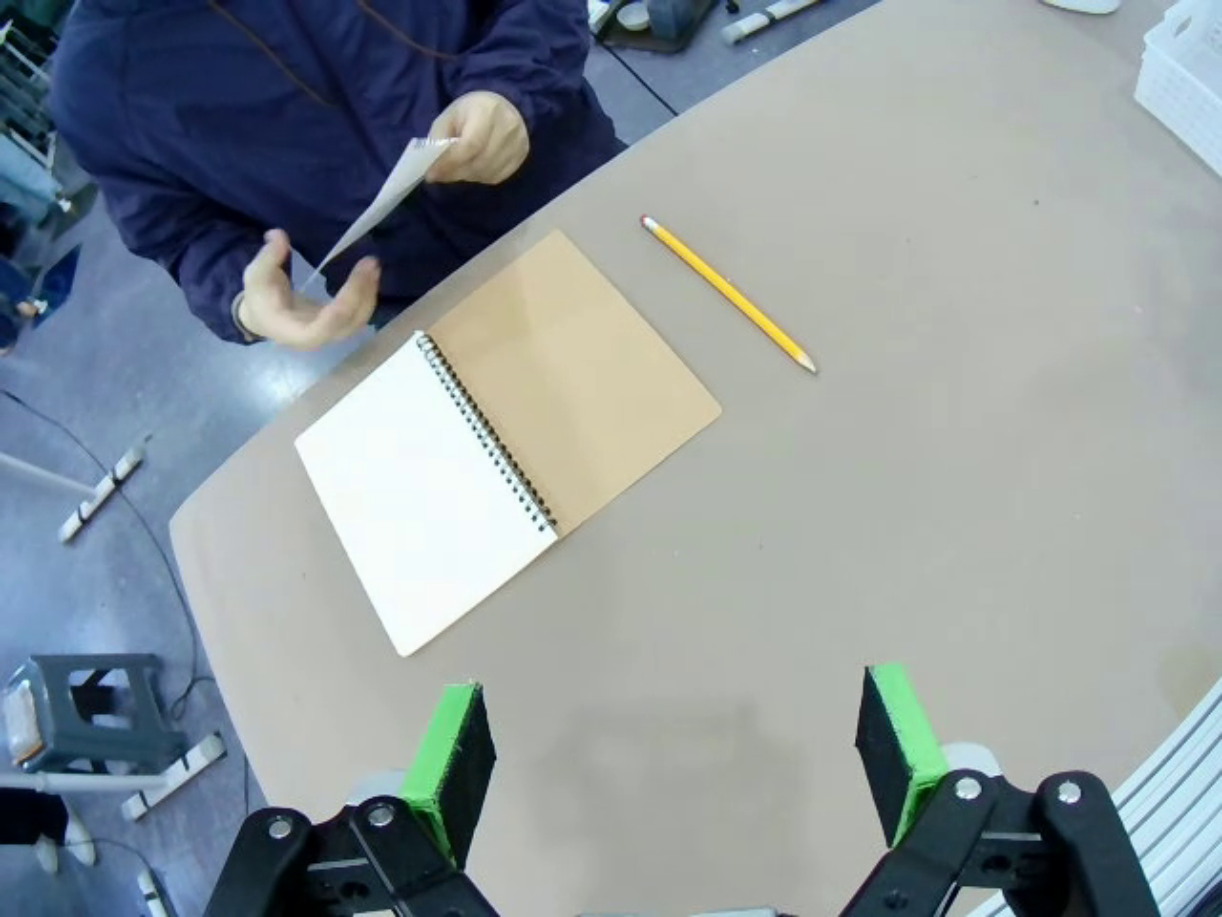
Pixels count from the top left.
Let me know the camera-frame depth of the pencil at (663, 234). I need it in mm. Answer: 495 mm
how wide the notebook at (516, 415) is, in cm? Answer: 28.1 cm
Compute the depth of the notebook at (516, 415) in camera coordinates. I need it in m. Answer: 0.492 m
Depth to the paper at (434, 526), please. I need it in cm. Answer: 48.2 cm
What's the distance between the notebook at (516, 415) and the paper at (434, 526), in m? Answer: 0.099 m
